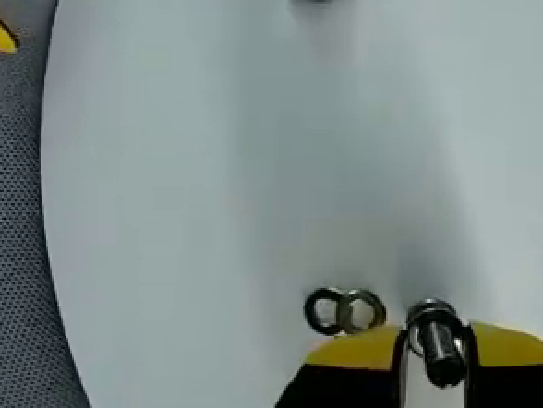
What's the z-distance of point 91,180 from the camera (meters)? Format: JSON
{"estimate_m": 0.203}

Say the depth of point 187,359. Answer in meters. Format: JSON
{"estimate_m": 0.173}

How far into the scene is point 379,192, counting from the camera (meters)? Format: JSON
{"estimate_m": 0.149}

depth of point 525,259
Answer in meters. Format: JSON
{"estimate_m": 0.127}

I want to know how far point 187,152 is from the camera. Answer in meters. Format: JSON
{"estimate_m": 0.181}

Is the gap between the camera and point 168,405 smaller than 0.4m? Format: JSON
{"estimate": true}

